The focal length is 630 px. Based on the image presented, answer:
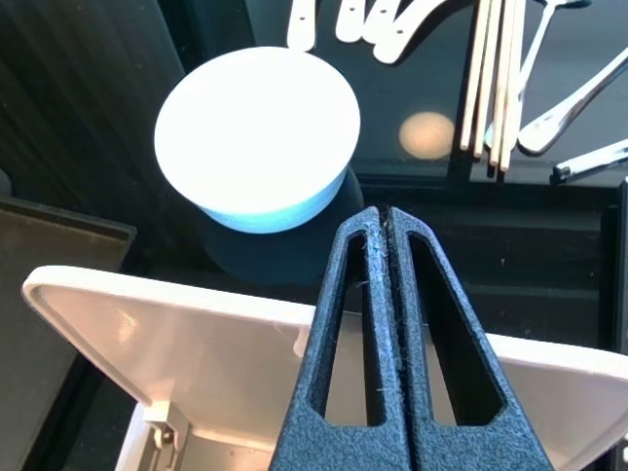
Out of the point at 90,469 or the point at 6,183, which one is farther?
the point at 6,183

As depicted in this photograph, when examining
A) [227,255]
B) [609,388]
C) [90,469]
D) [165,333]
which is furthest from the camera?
[227,255]

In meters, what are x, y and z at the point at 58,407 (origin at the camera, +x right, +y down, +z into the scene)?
(-0.130, 0.088, 0.314)

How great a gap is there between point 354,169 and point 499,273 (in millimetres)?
107

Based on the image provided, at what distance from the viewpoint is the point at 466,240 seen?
347mm

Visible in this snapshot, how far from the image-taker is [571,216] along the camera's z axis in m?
0.347

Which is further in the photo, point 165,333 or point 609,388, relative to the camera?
point 165,333

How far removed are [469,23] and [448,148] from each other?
0.105m

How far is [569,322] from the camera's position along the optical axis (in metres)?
0.317

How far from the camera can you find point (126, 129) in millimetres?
400

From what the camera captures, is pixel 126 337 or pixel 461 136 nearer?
pixel 126 337

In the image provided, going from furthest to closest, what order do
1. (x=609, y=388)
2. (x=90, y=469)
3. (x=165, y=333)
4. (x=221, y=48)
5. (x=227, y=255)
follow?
(x=221, y=48) → (x=227, y=255) → (x=90, y=469) → (x=165, y=333) → (x=609, y=388)

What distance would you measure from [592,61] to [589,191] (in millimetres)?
99

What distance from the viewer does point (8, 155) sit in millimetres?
396

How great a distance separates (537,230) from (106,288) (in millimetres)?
273

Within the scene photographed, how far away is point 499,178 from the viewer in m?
0.364

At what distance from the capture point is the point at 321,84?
14.18 inches

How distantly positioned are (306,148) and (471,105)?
0.358ft

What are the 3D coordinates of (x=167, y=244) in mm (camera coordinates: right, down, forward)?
(-84, 6, 360)

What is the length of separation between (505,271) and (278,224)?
127 mm

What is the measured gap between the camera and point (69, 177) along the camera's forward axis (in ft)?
1.269

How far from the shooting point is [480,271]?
337 millimetres

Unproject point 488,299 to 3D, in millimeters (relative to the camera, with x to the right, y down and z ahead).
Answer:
(93, 34, 329)
